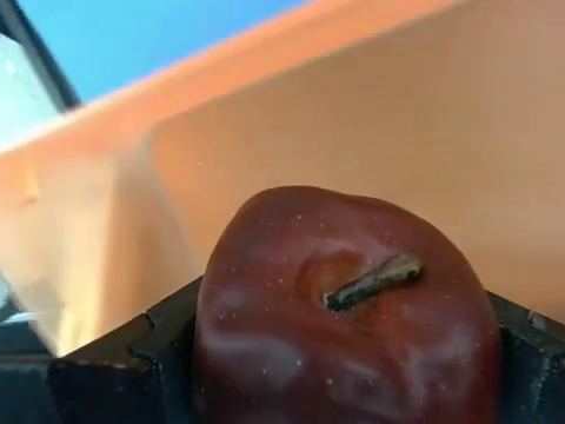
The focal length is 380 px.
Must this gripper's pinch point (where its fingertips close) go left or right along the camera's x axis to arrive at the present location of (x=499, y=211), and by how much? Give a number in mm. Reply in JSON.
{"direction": "right", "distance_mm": 61}

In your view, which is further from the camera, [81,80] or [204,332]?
[81,80]

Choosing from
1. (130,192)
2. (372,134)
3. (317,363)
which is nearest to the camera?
(317,363)

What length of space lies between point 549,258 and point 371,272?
9.6 cm

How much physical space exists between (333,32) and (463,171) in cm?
6.0

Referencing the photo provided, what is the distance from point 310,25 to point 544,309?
128 mm

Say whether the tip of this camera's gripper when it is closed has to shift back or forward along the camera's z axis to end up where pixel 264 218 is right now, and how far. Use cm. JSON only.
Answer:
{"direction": "back", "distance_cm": 3.2}

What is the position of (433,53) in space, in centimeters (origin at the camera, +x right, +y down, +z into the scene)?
(4.4, -4.6, 11.0)

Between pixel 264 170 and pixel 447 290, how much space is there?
0.297 ft

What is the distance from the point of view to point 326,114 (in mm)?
127

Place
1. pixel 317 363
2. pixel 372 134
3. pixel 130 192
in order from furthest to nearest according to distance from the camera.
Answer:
pixel 130 192 > pixel 372 134 > pixel 317 363

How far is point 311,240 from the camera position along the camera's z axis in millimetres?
72

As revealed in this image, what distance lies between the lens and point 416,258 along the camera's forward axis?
0.068 metres

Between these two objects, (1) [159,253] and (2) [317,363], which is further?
(1) [159,253]

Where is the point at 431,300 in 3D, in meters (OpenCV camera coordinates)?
(0.025, 0.015, 0.064)

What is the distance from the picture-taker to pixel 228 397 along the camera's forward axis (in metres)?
0.062

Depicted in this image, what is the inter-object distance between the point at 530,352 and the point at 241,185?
4.34 inches

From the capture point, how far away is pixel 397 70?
0.115 meters

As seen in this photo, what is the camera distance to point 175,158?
0.500ft

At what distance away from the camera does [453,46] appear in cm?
10.8

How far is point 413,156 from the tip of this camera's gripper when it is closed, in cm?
5.2

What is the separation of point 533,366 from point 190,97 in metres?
0.127

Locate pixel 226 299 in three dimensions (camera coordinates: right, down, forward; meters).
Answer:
(-0.010, 0.016, 0.067)

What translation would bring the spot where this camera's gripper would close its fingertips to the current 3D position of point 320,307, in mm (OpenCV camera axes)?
(-5, -2, -44)

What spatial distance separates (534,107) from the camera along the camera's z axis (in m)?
0.109

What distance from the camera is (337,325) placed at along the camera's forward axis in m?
0.062

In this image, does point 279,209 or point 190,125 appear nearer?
point 279,209
